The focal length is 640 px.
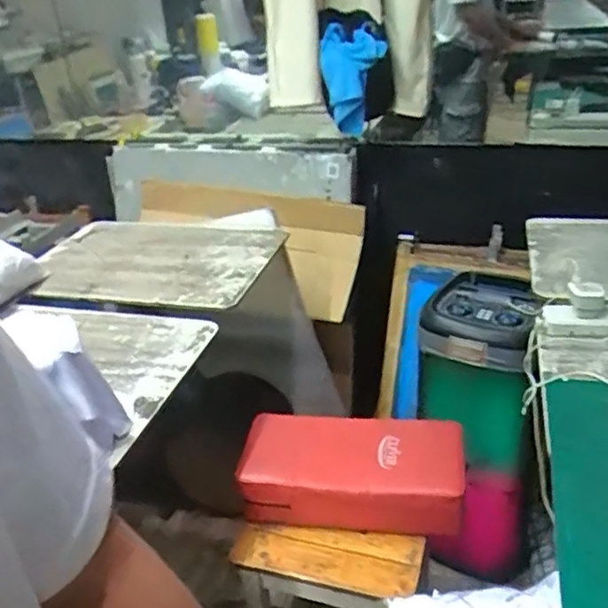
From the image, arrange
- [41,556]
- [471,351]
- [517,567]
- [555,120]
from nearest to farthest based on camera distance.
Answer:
[41,556]
[471,351]
[517,567]
[555,120]

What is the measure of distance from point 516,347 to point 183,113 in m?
1.874

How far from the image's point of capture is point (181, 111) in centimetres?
261.5

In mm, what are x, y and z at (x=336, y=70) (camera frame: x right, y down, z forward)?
(77, -558, 1532)

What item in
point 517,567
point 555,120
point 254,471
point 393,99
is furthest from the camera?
point 555,120

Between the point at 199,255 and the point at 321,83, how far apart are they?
0.563 meters

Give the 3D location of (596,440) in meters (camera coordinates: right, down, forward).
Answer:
(0.421, 0.197, 0.921)

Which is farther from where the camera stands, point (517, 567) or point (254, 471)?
point (517, 567)

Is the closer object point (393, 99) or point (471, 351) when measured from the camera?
point (471, 351)

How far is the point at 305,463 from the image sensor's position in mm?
1150

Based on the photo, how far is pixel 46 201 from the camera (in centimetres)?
212.6

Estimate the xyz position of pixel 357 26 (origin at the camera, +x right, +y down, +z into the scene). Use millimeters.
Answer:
(130, -675, 1558)

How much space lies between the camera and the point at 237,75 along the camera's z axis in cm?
275.2

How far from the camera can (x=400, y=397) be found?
2000mm

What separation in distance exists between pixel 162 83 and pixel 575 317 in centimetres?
216.8

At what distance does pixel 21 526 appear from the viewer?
28.3 centimetres

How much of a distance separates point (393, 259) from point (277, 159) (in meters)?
0.441

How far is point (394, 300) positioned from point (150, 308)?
0.842 meters

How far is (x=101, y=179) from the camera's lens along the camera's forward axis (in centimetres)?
197.7

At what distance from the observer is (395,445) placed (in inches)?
46.41

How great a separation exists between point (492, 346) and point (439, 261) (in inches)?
22.72

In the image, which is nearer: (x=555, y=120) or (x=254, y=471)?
(x=254, y=471)

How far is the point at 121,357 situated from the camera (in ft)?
3.624
